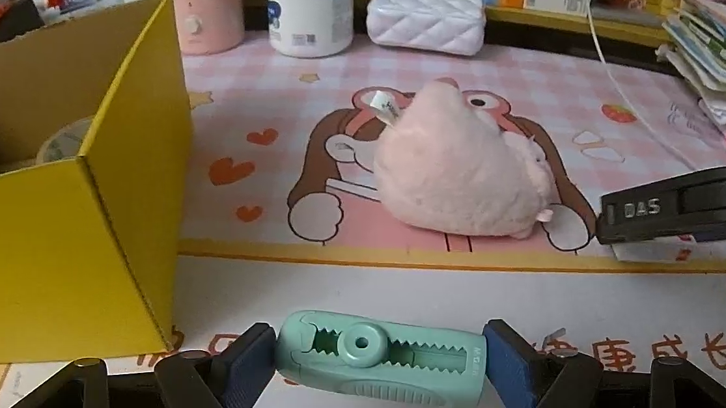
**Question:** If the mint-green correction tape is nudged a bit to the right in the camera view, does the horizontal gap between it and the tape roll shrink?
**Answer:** No

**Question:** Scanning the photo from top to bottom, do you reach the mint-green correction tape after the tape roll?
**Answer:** Yes

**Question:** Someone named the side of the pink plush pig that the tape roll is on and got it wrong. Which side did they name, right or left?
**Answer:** Right

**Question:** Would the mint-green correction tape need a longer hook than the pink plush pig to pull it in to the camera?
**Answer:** No

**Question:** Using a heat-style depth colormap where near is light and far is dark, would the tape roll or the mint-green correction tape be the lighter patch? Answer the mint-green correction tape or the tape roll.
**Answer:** The mint-green correction tape

